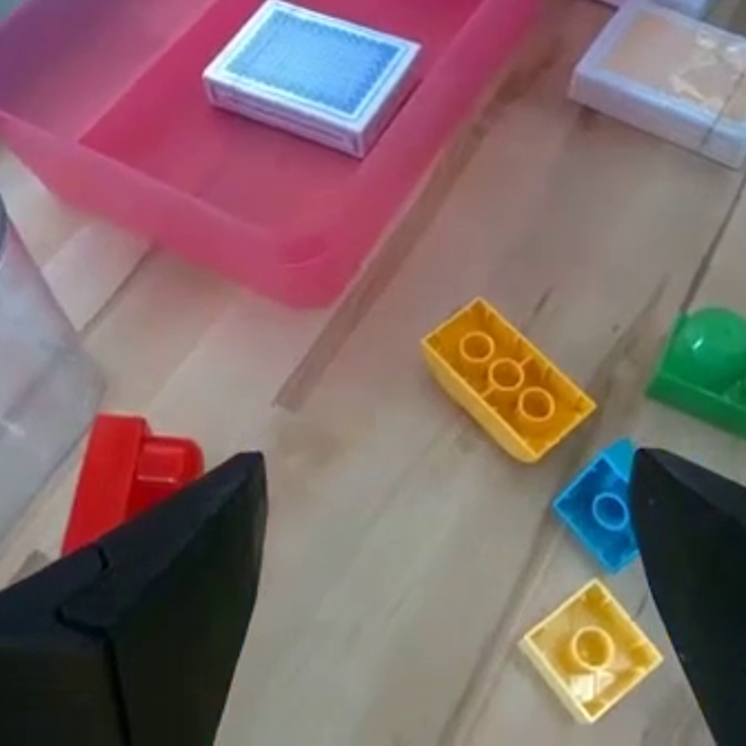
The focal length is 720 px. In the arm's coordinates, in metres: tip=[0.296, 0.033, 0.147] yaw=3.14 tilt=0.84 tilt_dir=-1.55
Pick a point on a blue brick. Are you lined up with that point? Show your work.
Blue brick: pixel (591, 502)
Going straight down, the gripper lands at: (433, 624)
Offset right in the picture ≈ 0.056 m
Offset up in the picture ≈ 0.037 m
Picture right, in the arm's axes = (cos(yaw), sin(yaw)) = (cos(3.14), sin(3.14)) = (-1.000, 0.002)
Picture up, in the arm's axes = (-sin(yaw), cos(yaw)) = (-0.002, -1.000)
Move = offset right × picture right + offset up × picture up = 0.056 × (-1.000, 0.002) + 0.037 × (-0.002, -1.000) = (-0.056, -0.037) m
New position = tip + move = (0.296, 0.033) + (-0.056, -0.037) = (0.240, -0.004) m
Distance to move = √((-0.056)² + (-0.037)²) = 0.067 m
Lined up (within 0.02 m)? 0.067 ≥ 0.02, so no
